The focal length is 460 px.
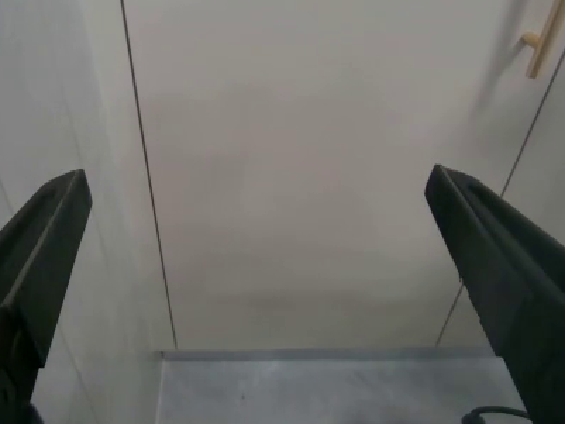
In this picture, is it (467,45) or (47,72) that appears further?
(467,45)

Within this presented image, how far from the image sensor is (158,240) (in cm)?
54.8

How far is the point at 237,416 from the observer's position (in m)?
0.723

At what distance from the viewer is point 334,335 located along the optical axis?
0.699 m

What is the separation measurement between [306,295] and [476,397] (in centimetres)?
38.2

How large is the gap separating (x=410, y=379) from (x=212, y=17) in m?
0.672

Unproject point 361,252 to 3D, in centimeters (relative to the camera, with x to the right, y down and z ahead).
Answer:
(9.5, 5.0, 58.1)

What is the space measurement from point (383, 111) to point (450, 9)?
0.102m

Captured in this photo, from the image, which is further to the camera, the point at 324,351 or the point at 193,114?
the point at 324,351

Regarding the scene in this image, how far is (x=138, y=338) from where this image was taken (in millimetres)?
581

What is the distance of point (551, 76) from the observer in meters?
0.447

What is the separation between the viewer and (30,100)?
0.809 ft

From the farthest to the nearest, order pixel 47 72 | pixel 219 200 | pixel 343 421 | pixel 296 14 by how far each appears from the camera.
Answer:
1. pixel 343 421
2. pixel 219 200
3. pixel 296 14
4. pixel 47 72

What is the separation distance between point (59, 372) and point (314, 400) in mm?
538

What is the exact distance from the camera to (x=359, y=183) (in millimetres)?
509

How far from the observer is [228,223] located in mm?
533

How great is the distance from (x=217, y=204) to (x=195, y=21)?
0.665 feet

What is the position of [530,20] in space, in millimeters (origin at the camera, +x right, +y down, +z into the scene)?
(209, -163, 412)

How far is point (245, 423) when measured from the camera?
0.717 m

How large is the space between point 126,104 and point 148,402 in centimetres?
43.4

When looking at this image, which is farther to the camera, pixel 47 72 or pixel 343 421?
pixel 343 421

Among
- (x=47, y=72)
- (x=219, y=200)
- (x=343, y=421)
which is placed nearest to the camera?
(x=47, y=72)

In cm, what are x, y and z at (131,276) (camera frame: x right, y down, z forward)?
(-18.5, 7.9, 54.8)
